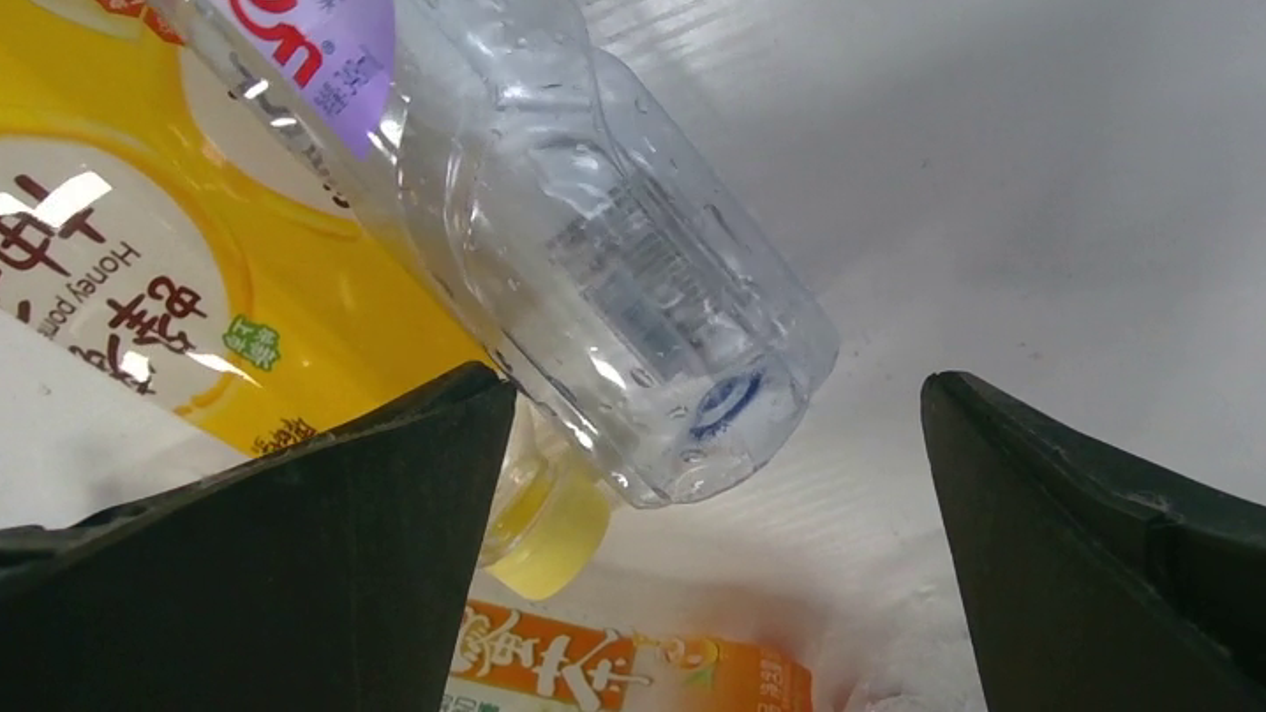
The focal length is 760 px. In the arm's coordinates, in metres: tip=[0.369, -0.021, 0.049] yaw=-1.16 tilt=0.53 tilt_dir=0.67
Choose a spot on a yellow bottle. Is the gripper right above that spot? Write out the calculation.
Yellow bottle: pixel (178, 258)
Spot straight below the gripper: (713, 379)
Error right in the picture ≈ -0.087 m
Error up in the picture ≈ 0.029 m
Picture right, in the arm's axes = (cos(yaw), sin(yaw)) = (cos(-1.16), sin(-1.16)) = (0.399, -0.917)
Picture up, in the arm's axes = (-sin(yaw), cos(yaw)) = (0.917, 0.399)
Move = error right × picture right + error up × picture up = -0.087 × (0.399, -0.917) + 0.029 × (0.917, 0.399) = (-0.008, 0.091) m
Target = tip + move = (0.369, -0.021) + (-0.008, 0.091) = (0.361, 0.070) m
Distance to move = √((-0.008)² + 0.091²) = 0.091 m
Lined up (within 0.02 m)? 0.091 ≥ 0.02, so no
